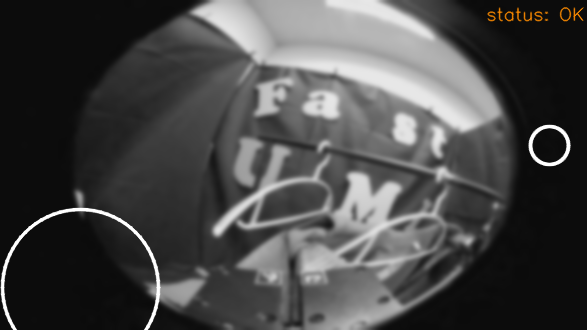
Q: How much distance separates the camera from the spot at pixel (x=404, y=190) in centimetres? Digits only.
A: 59.5
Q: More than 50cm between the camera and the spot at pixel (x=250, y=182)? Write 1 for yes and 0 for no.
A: 1
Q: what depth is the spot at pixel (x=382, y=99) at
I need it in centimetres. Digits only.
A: 65.7
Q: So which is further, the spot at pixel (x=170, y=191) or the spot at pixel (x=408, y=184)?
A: spot at pixel (x=408, y=184)
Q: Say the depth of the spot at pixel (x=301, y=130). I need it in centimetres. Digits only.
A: 70.1
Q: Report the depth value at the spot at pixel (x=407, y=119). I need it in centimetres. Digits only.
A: 61.9
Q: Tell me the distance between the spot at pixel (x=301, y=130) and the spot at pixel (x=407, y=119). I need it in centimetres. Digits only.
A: 62.1
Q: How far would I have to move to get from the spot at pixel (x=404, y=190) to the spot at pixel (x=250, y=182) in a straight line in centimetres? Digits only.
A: 77.4
